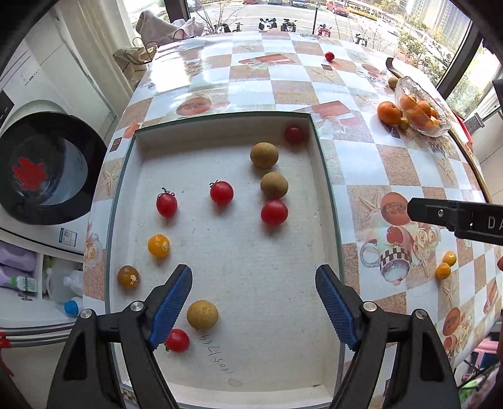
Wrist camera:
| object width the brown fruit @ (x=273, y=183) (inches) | 1.0 |
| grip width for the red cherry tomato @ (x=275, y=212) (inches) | 0.9 |
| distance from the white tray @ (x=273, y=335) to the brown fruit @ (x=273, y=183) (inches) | 5.4 |
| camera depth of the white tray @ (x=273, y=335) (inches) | 5.9 |
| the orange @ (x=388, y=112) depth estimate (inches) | 8.0 |
